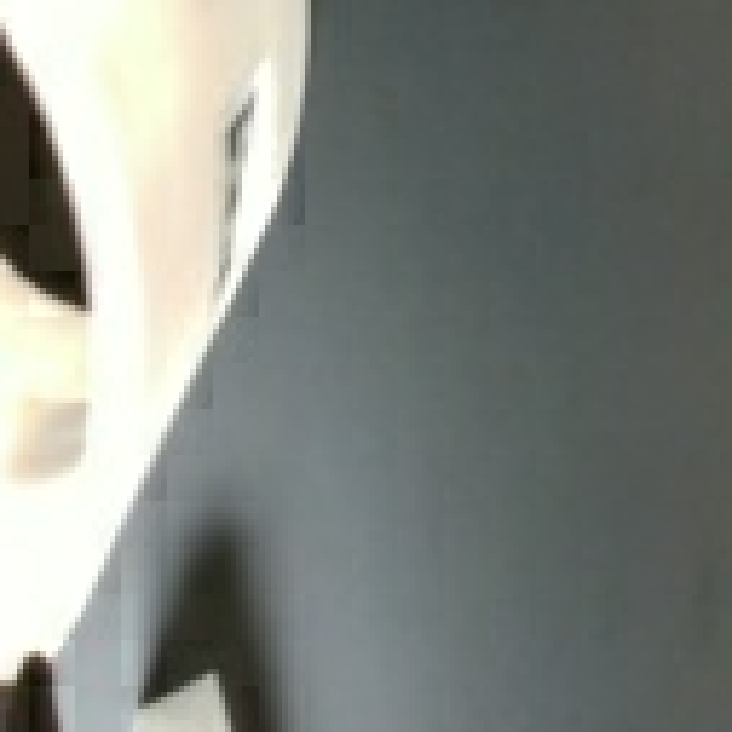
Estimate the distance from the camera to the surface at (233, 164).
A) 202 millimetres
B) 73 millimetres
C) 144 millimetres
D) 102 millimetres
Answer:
C) 144 millimetres
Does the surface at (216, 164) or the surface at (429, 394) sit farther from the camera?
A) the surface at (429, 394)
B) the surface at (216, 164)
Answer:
A) the surface at (429, 394)
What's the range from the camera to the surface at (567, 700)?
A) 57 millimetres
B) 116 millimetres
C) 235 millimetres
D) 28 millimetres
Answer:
C) 235 millimetres
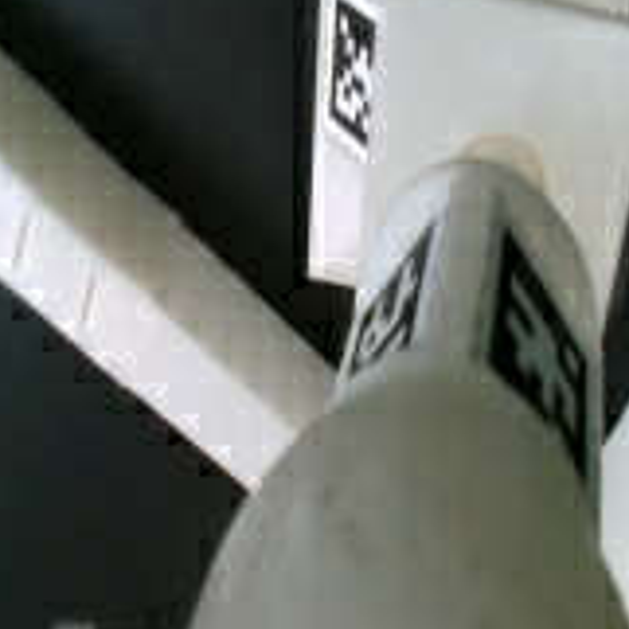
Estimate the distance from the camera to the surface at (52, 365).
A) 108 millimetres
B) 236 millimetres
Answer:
B) 236 millimetres
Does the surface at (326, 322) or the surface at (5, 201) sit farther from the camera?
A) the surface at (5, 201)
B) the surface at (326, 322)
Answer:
B) the surface at (326, 322)
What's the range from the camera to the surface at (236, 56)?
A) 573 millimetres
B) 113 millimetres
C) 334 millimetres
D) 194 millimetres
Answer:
D) 194 millimetres
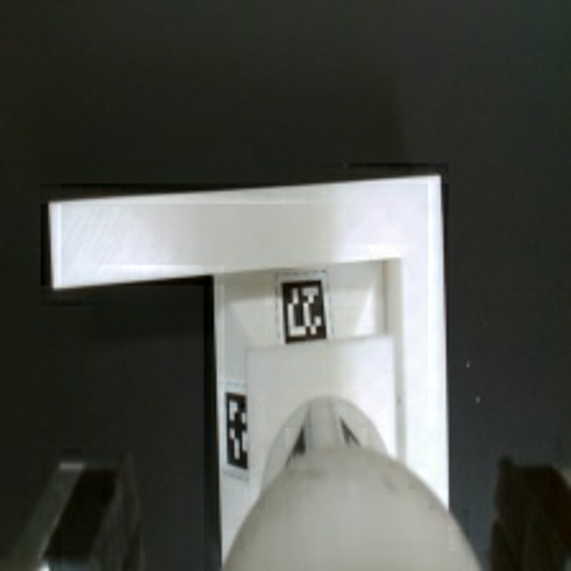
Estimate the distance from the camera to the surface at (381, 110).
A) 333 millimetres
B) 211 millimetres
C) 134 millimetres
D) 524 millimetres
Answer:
B) 211 millimetres
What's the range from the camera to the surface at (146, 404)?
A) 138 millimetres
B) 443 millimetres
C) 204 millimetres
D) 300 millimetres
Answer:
C) 204 millimetres
